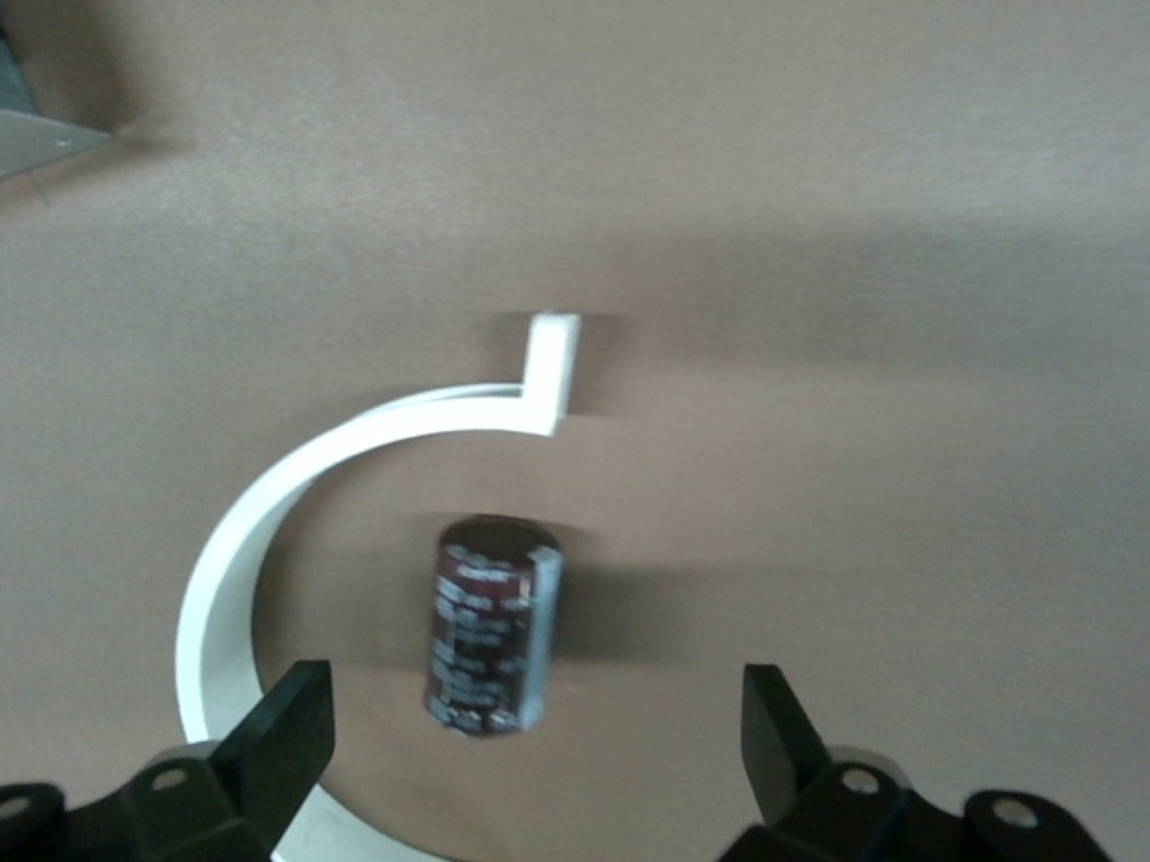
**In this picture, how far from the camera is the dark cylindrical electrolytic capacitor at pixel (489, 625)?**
16 cm

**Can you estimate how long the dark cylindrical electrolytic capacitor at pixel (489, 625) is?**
5 cm

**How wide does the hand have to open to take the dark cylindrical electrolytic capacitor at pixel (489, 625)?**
3 cm

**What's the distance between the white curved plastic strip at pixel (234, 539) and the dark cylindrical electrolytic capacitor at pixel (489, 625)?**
6 cm

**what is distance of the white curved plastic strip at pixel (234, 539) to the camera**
16 cm

